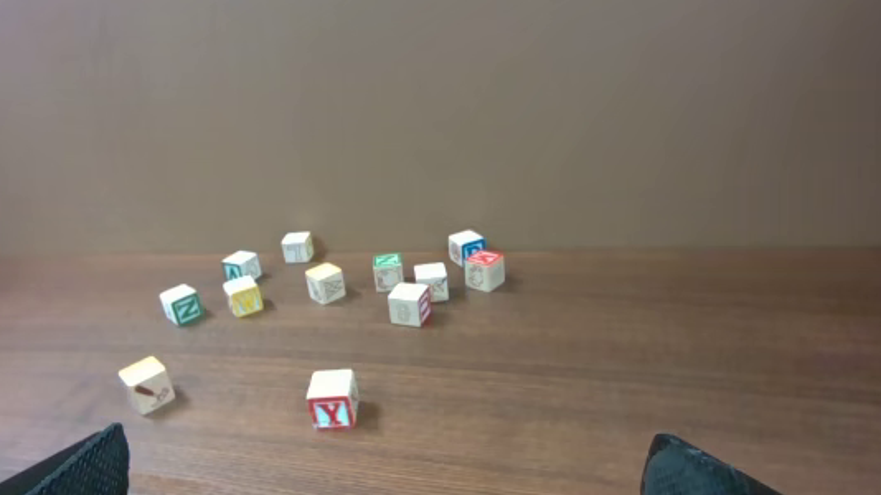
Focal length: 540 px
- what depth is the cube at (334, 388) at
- 38.0 cm
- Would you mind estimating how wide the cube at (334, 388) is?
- 3.6 cm
